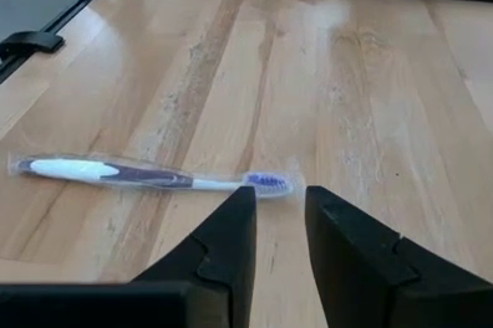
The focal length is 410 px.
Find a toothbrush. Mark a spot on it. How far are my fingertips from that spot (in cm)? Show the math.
Where the fingertips would meet: at (279, 201), depth ≈ 10.9 cm
Toothbrush: at (93, 172), depth ≈ 26.6 cm
Ahead = object depth - fingertip depth = 26.6 - 10.9 = 15.7 cm
Right of the fingertips ≈ -10.7 cm
Down from the fingertips ≈ 0.8 cm
Total distance = √(ahead² + right² + down²) = √(15.7² + (-10.7)² + 0.8²) = 19.0 cm
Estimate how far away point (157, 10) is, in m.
0.48
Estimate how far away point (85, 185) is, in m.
0.27
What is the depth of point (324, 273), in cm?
8.9
